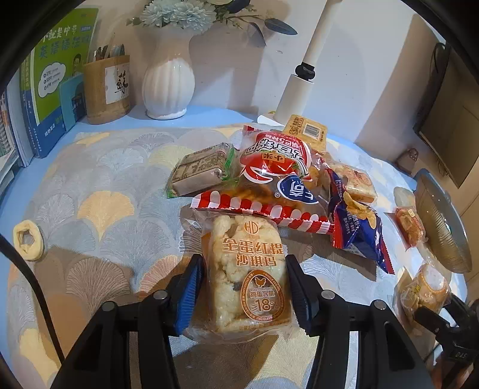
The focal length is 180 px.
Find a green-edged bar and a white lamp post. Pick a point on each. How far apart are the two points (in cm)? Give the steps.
Green-edged bar: at (201, 173), depth ≈ 13.9 cm
White lamp post: at (302, 77), depth ≈ 24.7 cm
Offset in the image plane ≈ 24.7 cm
Depth offset = 24.7 - 13.9 = 10.8 cm
Total distance = sqrt(offset in the image plane^2 + depth offset^2) = sqrt(24.7^2 + 10.8^2) = 27.0 cm
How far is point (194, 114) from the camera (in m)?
0.303
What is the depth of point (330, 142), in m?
0.282
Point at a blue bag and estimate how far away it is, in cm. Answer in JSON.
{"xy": [356, 227], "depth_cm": 12.2}
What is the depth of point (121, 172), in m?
0.157
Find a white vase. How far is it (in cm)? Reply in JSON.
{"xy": [169, 83], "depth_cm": 21.4}
